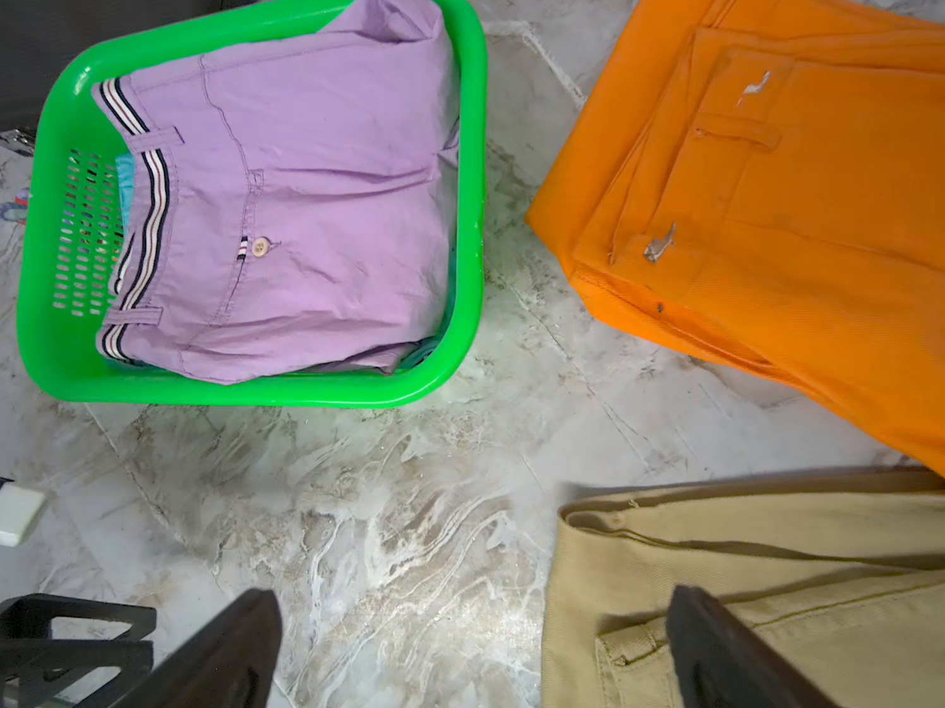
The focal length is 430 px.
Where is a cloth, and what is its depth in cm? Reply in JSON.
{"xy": [811, 200], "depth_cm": 27.1}
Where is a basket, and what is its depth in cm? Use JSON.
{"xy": [74, 229], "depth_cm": 34.5}
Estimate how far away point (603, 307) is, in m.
0.306
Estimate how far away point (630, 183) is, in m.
0.300
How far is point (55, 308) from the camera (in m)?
0.331
